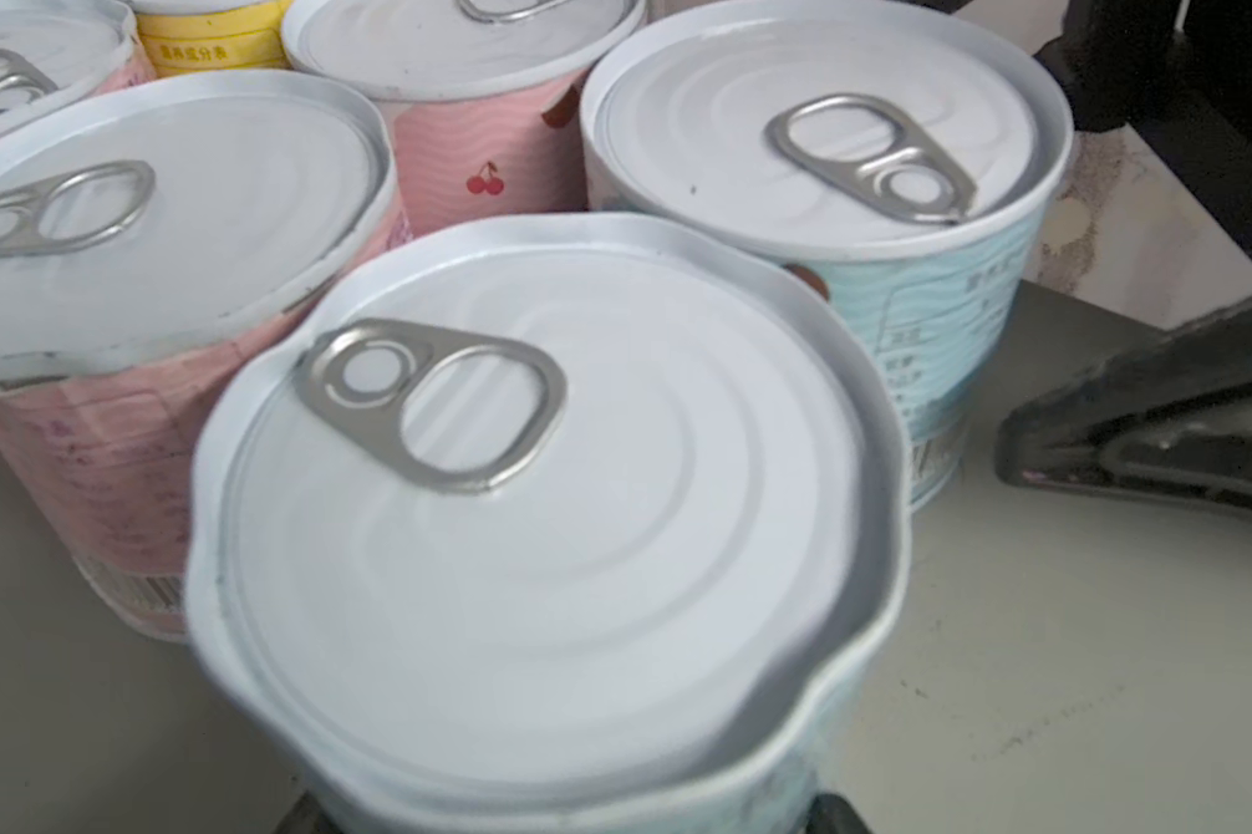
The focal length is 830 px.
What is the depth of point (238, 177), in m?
0.133
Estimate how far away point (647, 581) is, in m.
0.078
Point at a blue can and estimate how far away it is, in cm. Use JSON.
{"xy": [850, 132], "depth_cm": 12.9}
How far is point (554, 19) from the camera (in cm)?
16.7
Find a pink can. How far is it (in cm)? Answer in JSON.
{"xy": [461, 29], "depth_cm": 16.7}
